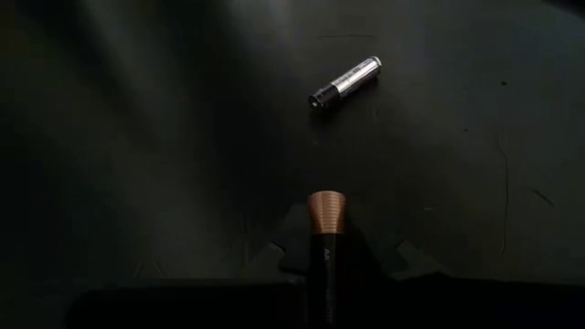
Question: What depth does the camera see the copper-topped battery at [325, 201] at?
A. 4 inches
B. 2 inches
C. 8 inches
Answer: A

